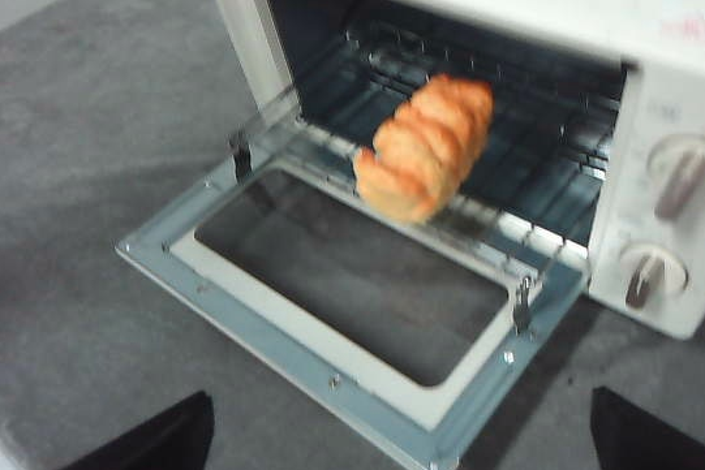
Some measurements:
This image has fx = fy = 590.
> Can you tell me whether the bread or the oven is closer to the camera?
oven
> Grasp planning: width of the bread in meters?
0.059
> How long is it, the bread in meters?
0.105
